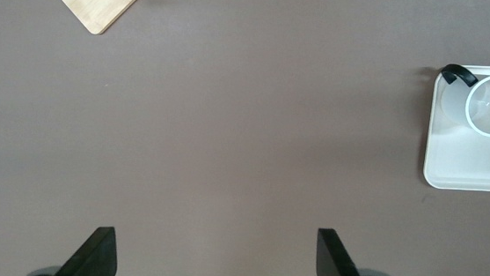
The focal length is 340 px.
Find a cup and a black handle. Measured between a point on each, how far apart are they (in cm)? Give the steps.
Cup: at (482, 105), depth ≈ 59.2 cm
Black handle: at (450, 72), depth ≈ 54.5 cm
Offset in the image plane ≈ 9.9 cm
Depth offset = 59.2 - 54.5 = 4.7 cm
Distance = √(offset in the image plane² + depth offset²) = √(9.9² + 4.7²) = 11.0 cm
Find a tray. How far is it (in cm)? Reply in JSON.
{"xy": [464, 159], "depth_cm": 61.1}
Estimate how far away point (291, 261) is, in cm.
67.4
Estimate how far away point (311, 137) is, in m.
0.626
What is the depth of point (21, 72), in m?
0.644
